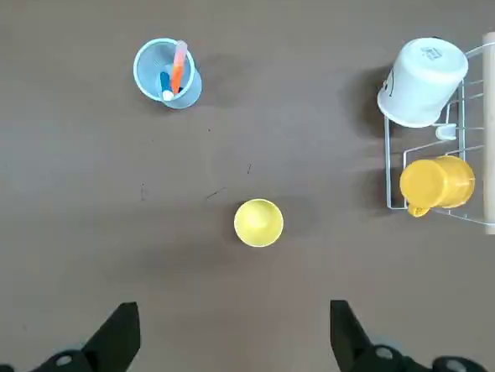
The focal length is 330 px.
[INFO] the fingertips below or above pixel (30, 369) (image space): Above
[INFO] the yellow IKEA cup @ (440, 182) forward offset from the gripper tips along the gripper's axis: 267 millimeters
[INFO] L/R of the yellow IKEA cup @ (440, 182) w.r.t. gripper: Right
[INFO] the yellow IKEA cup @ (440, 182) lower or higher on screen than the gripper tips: Higher
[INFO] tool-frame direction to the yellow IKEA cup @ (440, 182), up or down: Up
